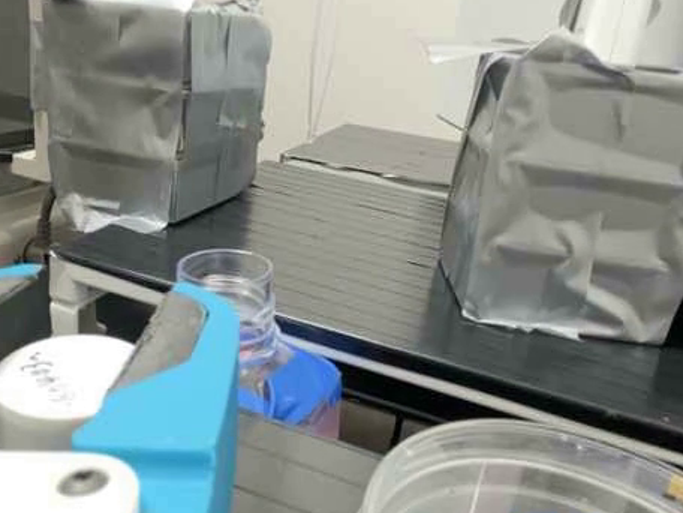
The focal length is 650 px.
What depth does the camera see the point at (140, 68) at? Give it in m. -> 0.329
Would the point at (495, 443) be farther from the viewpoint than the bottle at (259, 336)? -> no
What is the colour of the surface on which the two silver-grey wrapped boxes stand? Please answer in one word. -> Black
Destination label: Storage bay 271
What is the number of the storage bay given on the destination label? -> Storage bay 271
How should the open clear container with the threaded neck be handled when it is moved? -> It should be gripped firmly around its body and kept upright, as its top is open.
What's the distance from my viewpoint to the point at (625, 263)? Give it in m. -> 0.287
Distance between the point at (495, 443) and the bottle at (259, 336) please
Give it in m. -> 0.093
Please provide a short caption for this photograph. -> Wrapped boxes and containers in a workspace
